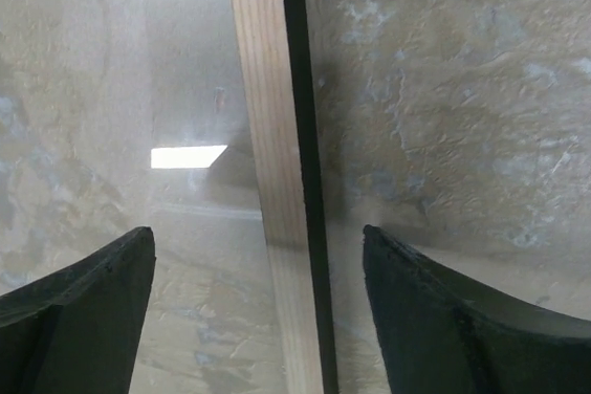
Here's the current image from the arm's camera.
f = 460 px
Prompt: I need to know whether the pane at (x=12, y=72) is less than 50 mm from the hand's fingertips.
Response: No.

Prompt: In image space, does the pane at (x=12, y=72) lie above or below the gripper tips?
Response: Above.

